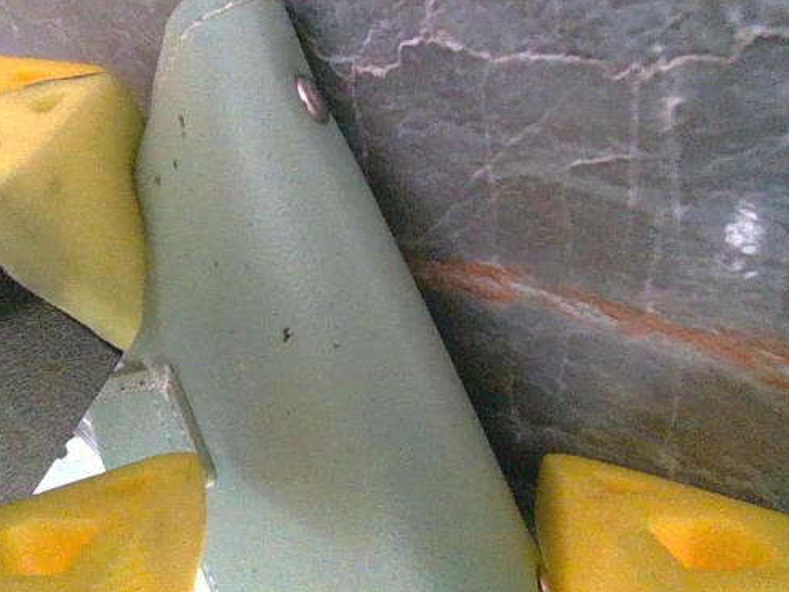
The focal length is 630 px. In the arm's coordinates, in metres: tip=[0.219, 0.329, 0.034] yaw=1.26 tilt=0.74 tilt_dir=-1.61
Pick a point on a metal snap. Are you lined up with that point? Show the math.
Metal snap: at (311, 95)
Going straight down, the gripper lands at: (370, 481)
Error right in the image ~ -0.017 m
Error up in the image ~ 0.053 m
Image right, in the arm's axes = (cos(yaw), sin(yaw)) = (cos(1.26), sin(1.26)) = (0.306, 0.952)
Image up, in the arm's axes = (-sin(yaw), cos(yaw)) = (-0.952, 0.306)
Move = error right * image right + error up * image up = -0.017 * (0.306, 0.952) + 0.053 * (-0.952, 0.306) = (-0.056, 0.000) m
Target = tip + move = (0.219, 0.329) + (-0.056, 0.000) = (0.163, 0.329) m
Distance to move = sqrt((-0.056)**2 + 0.000**2) = 0.056 m
Lined up (within 0.02 m)? 0.056 >= 0.02, so no
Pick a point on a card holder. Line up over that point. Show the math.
Card holder: at (312, 348)
Going straight down, the gripper lands at: (370, 481)
Error right in the image ~ -0.006 m
Error up in the image ~ 0.028 m
Image right, in the arm's axes = (cos(yaw), sin(yaw)) = (cos(1.26), sin(1.26)) = (0.306, 0.952)
Image up, in the arm's axes = (-sin(yaw), cos(yaw)) = (-0.952, 0.306)
Move = error right * image right + error up * image up = -0.006 * (0.306, 0.952) + 0.028 * (-0.952, 0.306) = (-0.028, 0.003) m
Target = tip + move = (0.219, 0.329) + (-0.028, 0.003) = (0.191, 0.332) m
Distance to move = sqrt((-0.028)**2 + 0.003**2) = 0.028 m
Already lined up (within 0.02 m)? 0.028 >= 0.02, so no
